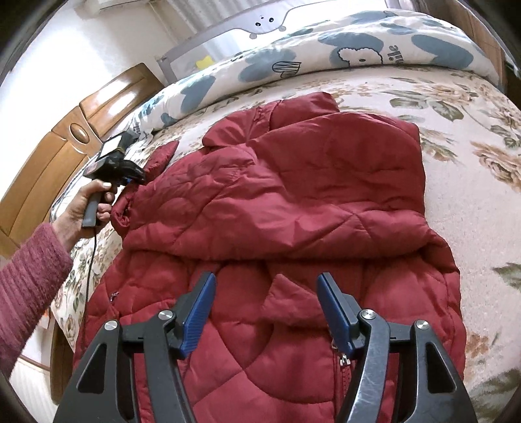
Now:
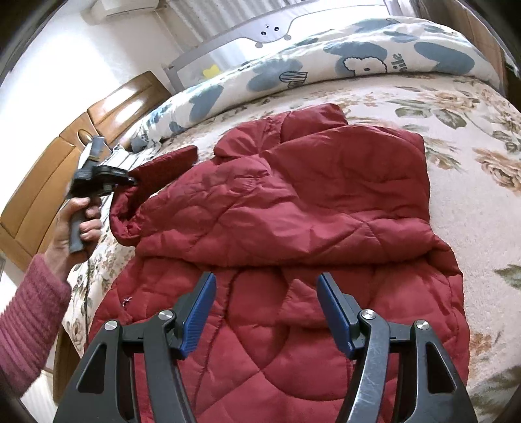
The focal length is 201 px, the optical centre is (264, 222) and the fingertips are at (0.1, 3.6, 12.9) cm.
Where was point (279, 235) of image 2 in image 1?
[262, 227]
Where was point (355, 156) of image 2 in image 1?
[345, 144]
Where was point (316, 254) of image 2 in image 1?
[301, 248]
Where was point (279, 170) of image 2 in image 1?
[266, 159]
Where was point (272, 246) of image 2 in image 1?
[255, 239]
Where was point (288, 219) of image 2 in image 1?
[273, 210]
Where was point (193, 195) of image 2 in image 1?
[179, 186]
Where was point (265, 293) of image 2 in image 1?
[248, 288]
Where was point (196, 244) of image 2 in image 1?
[179, 236]
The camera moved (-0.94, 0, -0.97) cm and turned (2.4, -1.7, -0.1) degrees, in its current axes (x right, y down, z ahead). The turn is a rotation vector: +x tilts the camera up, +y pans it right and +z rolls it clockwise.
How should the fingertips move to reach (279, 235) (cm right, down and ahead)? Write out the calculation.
Match in image 1: (262, 227)
Lens distortion: small
With the camera's turn undone = (262, 227) rotated by (-2.4, 1.7, 0.1) degrees = (268, 235)
Disparity in x = 268 - 279 = -11 px
Pixels from centre = 268 - 264 = 4 px
Depth = (focal length * move right - pixels from centre * move ahead) / disparity = (201 * (-0.94) - 4 * (-0.97)) / (-11) = (-188.94 - (-3.88)) / (-11) = -185.06 / (-11) = 16.8 cm
Right of the camera = (x - centre x) * depth / focal length = (279 - 264) * 16.8 / 201 = 1.3 cm
Down from the camera = (y - centre y) * depth / focal length = (235 - 222) * 16.8 / 201 = 1.1 cm
From the fingertips = (right, down, depth) - fingertips = (1.3, 1.1, 16.8) - (0.1, 3.6, 12.9) = (1.2, -2.5, 3.9) cm
Would the fingertips close on that exact spot? no
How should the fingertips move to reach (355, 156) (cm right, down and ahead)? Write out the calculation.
Match in image 1: (345, 144)
Lens distortion: too large to triangulate
Depth by eye ≈ 18.9 cm
Right of the camera ≈ 9.6 cm
Down from the camera ≈ -7.0 cm
From the fingertips = (right, down, depth) - fingertips = (9.6, -7.0, 18.9) - (0.1, 3.6, 12.9) = (9.5, -10.6, 6.0) cm
Would the fingertips close on that exact spot? no
